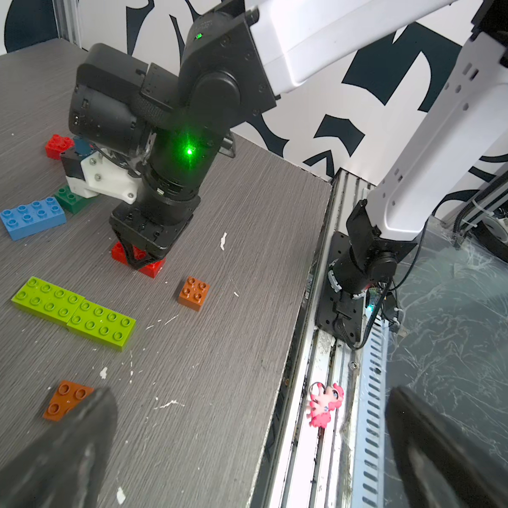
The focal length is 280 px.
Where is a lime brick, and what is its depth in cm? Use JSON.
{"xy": [39, 299], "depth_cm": 31.3}
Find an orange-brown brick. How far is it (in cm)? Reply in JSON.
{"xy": [70, 392], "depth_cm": 27.6}
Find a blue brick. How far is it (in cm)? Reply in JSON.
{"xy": [39, 216], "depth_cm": 36.9}
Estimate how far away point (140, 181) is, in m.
0.29
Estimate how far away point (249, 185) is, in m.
0.57
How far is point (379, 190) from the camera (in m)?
0.36
